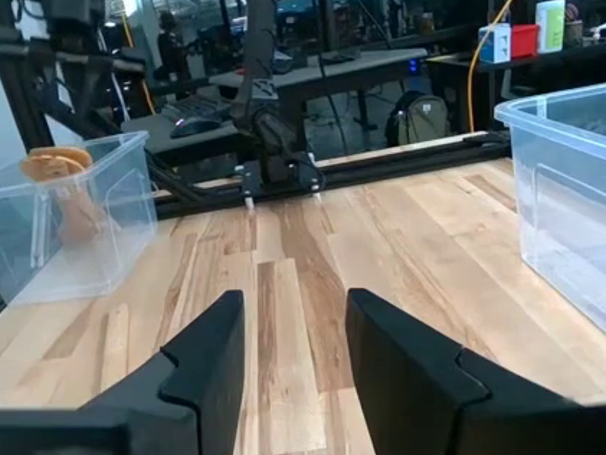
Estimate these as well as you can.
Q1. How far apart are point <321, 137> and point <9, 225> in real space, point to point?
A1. Approximately 349.1 cm.

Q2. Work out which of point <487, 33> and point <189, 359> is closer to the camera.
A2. Point <189, 359>.

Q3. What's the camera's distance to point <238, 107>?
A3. Approximately 69.8 cm.

